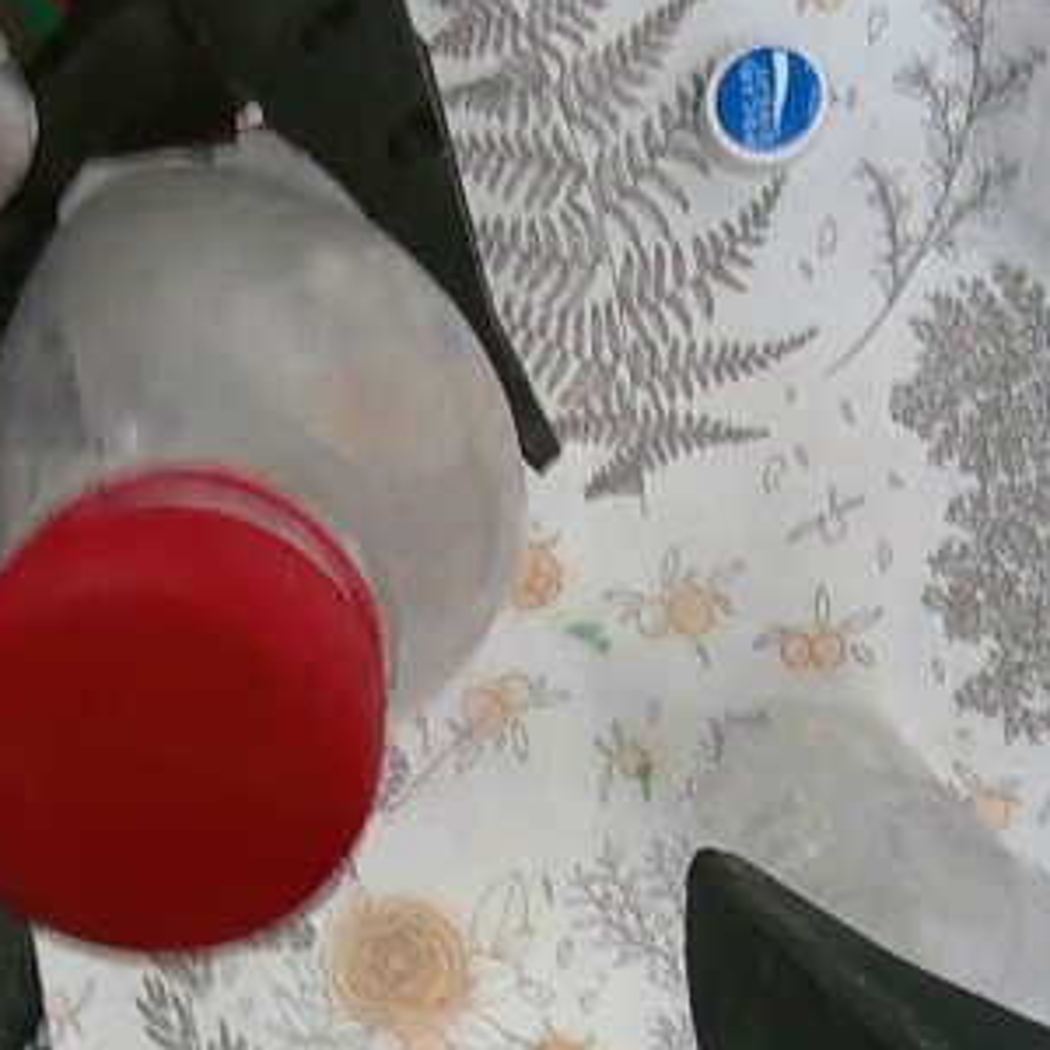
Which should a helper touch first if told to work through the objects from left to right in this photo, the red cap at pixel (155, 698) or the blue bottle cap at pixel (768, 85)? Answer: the red cap
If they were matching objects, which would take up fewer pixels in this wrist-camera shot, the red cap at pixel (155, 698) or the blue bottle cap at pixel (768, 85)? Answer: the blue bottle cap
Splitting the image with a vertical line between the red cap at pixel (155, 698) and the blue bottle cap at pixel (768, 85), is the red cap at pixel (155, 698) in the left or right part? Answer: left
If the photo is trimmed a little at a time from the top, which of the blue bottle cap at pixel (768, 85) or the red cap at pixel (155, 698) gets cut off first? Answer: the blue bottle cap
